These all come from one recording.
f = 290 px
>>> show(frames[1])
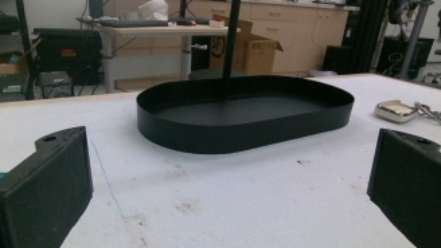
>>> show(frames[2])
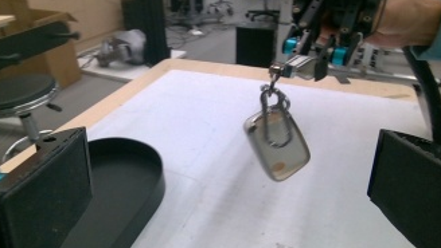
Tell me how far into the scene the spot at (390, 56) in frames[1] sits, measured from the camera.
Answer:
3.52 m
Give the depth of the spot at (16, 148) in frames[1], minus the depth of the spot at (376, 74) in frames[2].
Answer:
-1.84 m
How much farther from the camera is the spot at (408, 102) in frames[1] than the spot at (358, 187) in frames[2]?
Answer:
0.15 m
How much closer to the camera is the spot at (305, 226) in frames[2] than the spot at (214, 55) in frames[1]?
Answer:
2.28 m
